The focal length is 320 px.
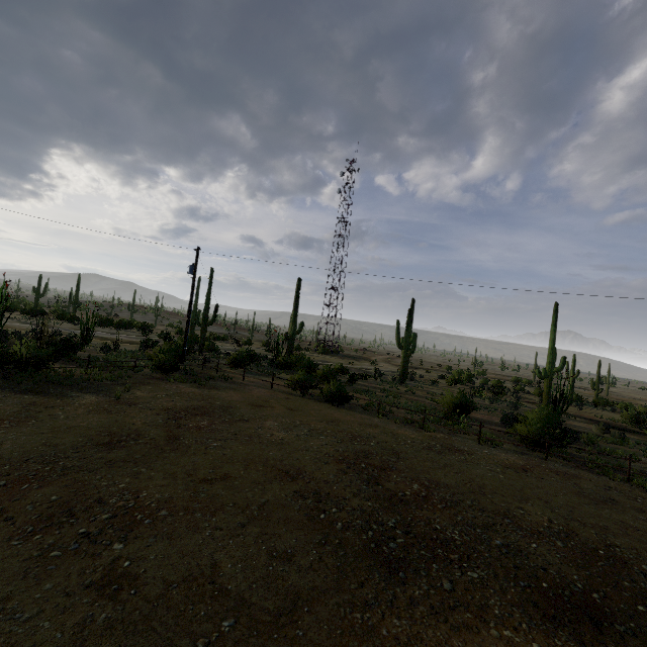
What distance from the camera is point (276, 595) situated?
4578 mm

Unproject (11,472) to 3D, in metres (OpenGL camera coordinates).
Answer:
(-6.71, -3.21, -6.96)

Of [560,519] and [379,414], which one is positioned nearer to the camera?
[560,519]

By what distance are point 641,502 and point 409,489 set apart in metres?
8.05

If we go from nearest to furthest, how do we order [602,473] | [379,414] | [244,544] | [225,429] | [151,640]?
[151,640] → [244,544] → [225,429] → [602,473] → [379,414]

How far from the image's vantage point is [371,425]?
15539mm

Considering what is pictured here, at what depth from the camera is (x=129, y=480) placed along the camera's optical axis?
721 cm

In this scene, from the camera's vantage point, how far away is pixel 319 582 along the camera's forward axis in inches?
194

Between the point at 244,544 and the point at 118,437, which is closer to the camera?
the point at 244,544

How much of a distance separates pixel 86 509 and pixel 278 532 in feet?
11.8

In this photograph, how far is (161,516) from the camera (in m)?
6.04

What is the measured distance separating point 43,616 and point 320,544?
12.7 feet

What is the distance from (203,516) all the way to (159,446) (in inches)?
159

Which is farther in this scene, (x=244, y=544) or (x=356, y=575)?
(x=244, y=544)

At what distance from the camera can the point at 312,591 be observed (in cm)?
474

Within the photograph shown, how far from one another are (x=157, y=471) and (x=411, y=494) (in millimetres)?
6320

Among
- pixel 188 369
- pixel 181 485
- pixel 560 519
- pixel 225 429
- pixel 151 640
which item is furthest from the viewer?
pixel 188 369

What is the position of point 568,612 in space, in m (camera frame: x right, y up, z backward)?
(3.82, -4.50, -5.04)

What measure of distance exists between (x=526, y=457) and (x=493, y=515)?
7583mm

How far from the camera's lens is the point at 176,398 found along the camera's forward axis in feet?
49.8

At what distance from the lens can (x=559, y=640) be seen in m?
4.49

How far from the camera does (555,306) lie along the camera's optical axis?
30281mm

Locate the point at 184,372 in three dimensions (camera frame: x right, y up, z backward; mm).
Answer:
(-9124, -3218, -21234)
